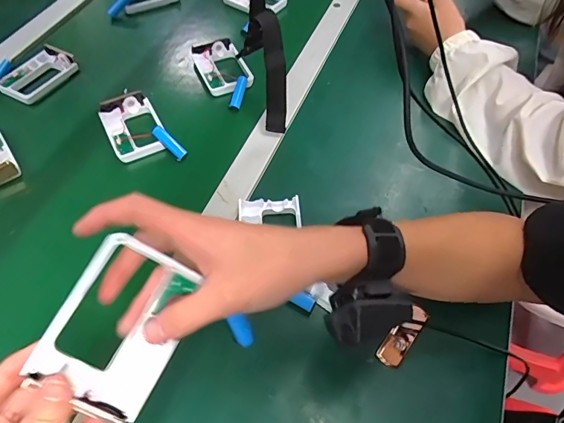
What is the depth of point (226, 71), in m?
0.608
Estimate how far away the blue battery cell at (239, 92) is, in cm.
58.3
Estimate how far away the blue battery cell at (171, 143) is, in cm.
52.4
